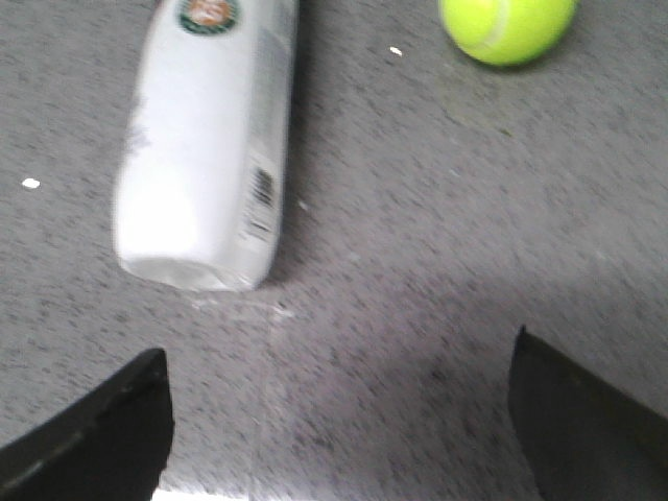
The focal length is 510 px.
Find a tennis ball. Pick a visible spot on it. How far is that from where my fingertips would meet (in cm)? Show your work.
Where the fingertips would meet: at (343, 379), depth ≈ 11.7 cm
Tennis ball: at (499, 31), depth ≈ 25.9 cm
Forward = object depth - fingertip depth = 25.9 - 11.7 = 14.2 cm
Right of the fingertips ≈ 8.1 cm
Down from the fingertips ≈ -13.5 cm
Straight-line distance = √(forward² + right² + down²) = √(14.2² + 8.1² + (-13.5)²) = 21.2 cm
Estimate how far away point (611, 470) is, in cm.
7.8
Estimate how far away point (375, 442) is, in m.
0.234
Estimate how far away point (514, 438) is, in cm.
22.8
